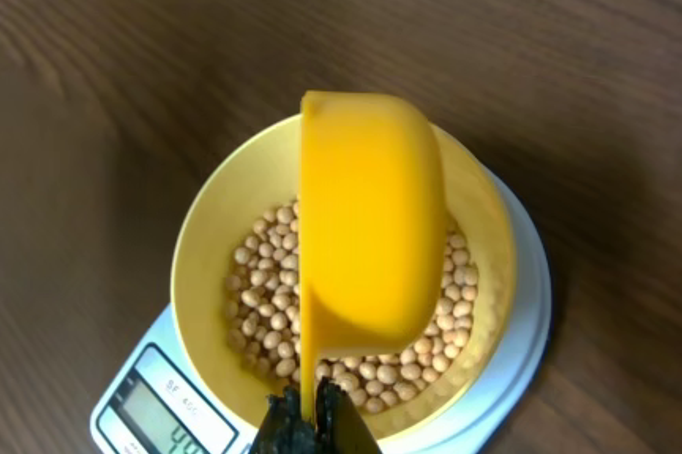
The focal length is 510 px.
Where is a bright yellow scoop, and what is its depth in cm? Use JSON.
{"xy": [370, 182], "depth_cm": 10.1}
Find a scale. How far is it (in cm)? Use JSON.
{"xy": [172, 440], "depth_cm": 24.6}
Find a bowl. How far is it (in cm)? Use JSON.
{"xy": [250, 185], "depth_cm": 20.8}
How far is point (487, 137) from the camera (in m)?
0.256
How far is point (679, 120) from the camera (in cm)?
22.9
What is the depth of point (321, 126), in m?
0.105
